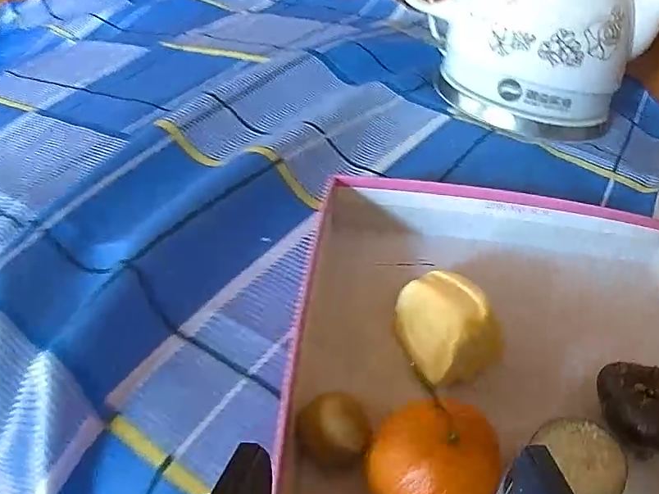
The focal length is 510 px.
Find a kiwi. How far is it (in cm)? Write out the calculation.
Position in the image: (334, 430)
Edge pixels: (310, 454), (361, 404)
Apparent size = sqrt((361 - 310)^2 + (454 - 404)^2) = 71 px
Real size: about 2.3 cm
Depth = focal length * real size / apparent size = 510 * 2.3 / 71 = 16.5 cm
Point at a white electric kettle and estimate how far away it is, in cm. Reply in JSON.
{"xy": [538, 29], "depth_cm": 29.7}
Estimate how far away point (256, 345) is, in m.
0.201
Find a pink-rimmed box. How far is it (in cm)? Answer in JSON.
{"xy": [305, 324], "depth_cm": 17.8}
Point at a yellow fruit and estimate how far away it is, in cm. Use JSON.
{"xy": [448, 328], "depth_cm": 18.1}
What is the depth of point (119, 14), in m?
0.506
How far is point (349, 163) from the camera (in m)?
0.299
